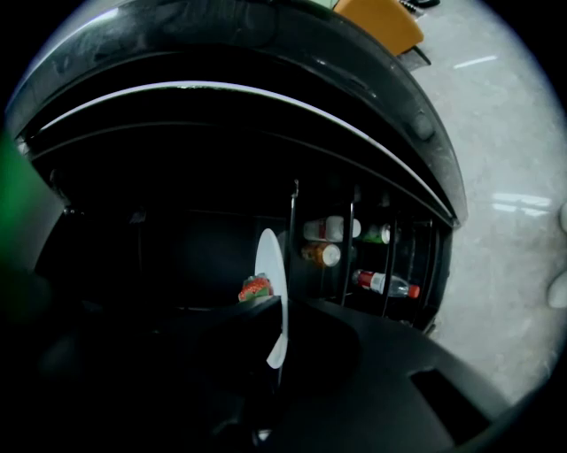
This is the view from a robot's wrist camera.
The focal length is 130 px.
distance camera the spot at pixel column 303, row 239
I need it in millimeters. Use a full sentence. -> Looking through the camera, the spot at pixel column 303, row 239 is about 386 millimeters away.
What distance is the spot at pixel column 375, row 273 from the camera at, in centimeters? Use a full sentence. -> The spot at pixel column 375, row 273 appears at a camera distance of 36.2 centimeters.
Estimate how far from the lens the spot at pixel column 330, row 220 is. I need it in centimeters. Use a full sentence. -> The spot at pixel column 330, row 220 has a depth from the camera of 29.0 centimeters.
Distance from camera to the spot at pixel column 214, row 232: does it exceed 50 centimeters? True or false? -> False.
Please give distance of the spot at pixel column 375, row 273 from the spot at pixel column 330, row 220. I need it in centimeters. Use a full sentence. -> Taking depth into account, the spot at pixel column 375, row 273 and the spot at pixel column 330, row 220 are 25.5 centimeters apart.
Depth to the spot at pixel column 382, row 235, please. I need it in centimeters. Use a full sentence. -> The spot at pixel column 382, row 235 sits 33.8 centimeters from the camera.
